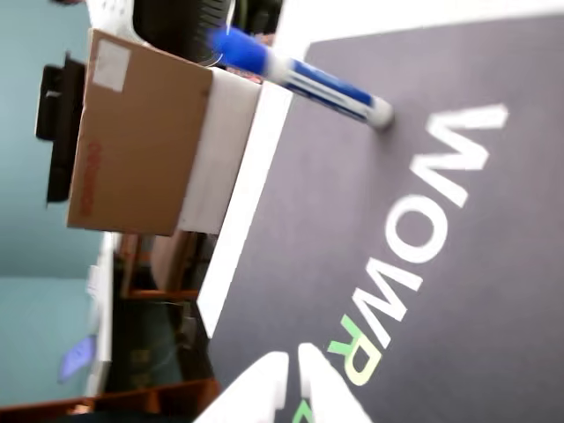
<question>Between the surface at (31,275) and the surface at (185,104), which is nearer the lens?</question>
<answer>the surface at (185,104)</answer>
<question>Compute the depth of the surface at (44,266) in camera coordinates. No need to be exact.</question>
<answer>2.6 m</answer>
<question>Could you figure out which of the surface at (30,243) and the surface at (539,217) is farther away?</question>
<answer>the surface at (30,243)</answer>
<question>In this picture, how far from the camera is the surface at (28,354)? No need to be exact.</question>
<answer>1.9 m</answer>
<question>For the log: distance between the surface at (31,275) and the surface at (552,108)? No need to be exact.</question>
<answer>3.4 m</answer>
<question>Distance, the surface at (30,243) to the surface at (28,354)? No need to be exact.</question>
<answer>1.0 m</answer>
